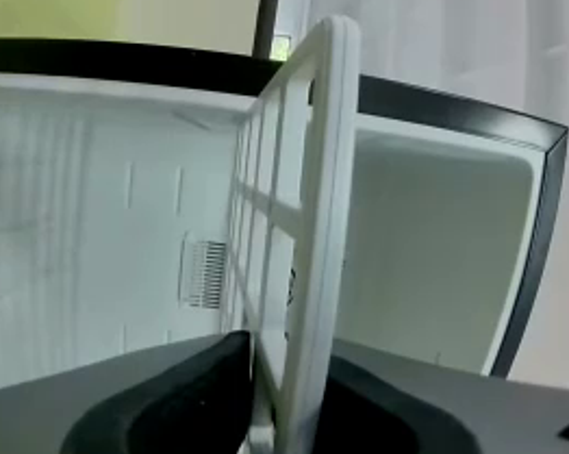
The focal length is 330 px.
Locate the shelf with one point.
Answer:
(296, 246)

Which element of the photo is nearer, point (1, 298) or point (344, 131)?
point (344, 131)

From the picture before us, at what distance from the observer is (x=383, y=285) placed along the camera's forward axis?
1.238 ft

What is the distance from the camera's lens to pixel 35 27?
0.885 feet

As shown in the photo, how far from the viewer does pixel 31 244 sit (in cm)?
25.0

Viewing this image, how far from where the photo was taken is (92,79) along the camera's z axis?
14.4cm

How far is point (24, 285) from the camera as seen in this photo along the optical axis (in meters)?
0.251

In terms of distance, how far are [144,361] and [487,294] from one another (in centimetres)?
23.5

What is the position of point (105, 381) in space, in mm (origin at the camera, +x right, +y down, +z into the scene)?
(-45, 41, 75)

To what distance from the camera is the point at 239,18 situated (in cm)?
48.6

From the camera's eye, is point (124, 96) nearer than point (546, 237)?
Yes

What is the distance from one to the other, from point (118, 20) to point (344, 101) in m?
0.584

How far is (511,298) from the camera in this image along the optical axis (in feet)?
0.689

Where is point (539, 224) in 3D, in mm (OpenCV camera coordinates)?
(175, 4, 197)

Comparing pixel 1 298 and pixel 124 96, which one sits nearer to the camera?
pixel 124 96

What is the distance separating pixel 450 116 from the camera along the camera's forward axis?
0.172m

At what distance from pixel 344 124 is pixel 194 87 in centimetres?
11.1

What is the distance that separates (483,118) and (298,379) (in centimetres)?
18.1
